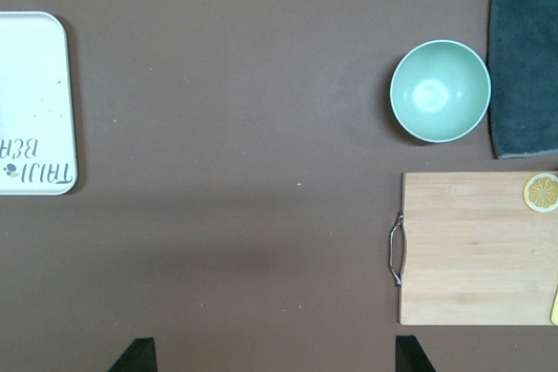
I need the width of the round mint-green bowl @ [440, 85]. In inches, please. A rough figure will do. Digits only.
5
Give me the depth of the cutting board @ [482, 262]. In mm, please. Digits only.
612
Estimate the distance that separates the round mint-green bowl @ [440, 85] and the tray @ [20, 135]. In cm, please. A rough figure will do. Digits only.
63
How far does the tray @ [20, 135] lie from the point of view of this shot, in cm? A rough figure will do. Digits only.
61
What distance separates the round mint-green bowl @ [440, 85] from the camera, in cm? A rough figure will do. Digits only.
57
